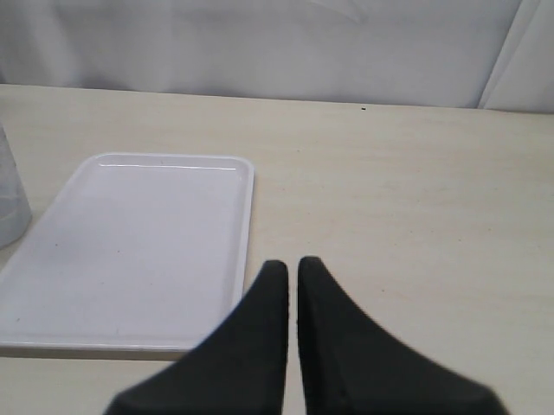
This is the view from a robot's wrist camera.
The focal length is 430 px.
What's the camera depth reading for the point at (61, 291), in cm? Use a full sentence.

The point at (61, 291) sits 35.8 cm from the camera.

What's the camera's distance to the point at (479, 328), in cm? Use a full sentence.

From the viewpoint of this photo, the point at (479, 328) is 33.8 cm away.

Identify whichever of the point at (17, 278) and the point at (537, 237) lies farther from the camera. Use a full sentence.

In this photo, of the point at (17, 278) and the point at (537, 237), the more distant one is the point at (537, 237).

